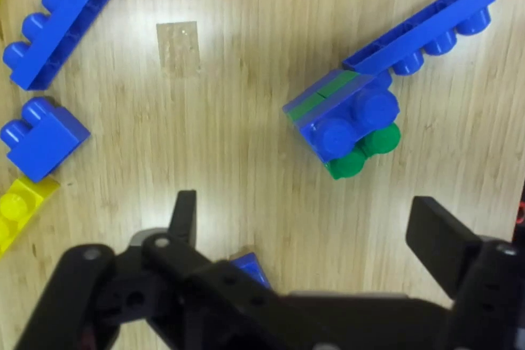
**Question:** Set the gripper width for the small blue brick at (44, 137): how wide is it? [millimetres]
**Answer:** 69 mm

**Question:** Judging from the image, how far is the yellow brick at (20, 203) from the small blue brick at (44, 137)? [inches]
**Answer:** 2.5 in

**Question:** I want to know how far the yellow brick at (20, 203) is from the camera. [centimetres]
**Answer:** 35.3 cm

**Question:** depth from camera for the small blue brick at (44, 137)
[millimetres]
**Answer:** 359 mm

